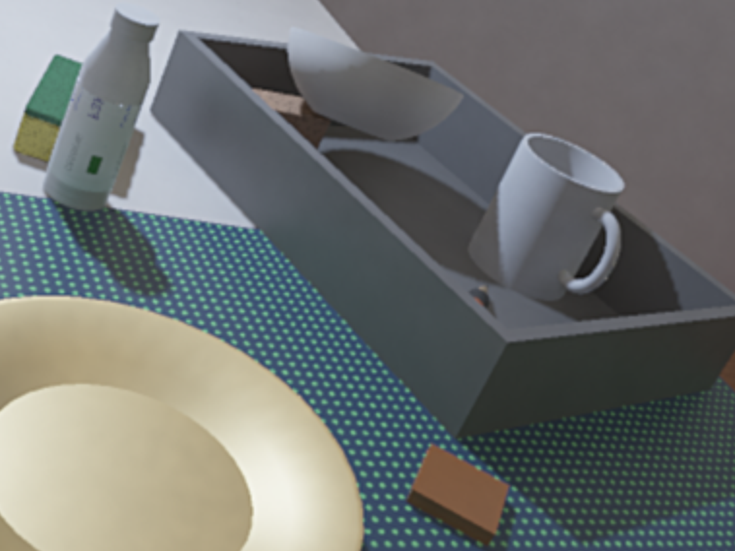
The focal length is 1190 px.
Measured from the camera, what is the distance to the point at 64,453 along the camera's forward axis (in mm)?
580

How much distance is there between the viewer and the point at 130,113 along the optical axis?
29.98 inches

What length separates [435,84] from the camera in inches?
35.58

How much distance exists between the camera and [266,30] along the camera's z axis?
1275 mm

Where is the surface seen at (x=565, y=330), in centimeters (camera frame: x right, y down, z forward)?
(12.3, 3.4, 75.2)

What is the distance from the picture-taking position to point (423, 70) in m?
1.126

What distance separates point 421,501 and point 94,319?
0.206m

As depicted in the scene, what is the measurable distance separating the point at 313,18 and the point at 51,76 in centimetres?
56.7

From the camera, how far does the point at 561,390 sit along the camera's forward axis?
791 millimetres

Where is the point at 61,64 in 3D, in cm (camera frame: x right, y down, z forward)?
(-23.3, -16.0, 88.7)

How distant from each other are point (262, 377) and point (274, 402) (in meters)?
0.018

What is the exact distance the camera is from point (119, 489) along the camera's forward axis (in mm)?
575

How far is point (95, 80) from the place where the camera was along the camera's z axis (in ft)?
2.441
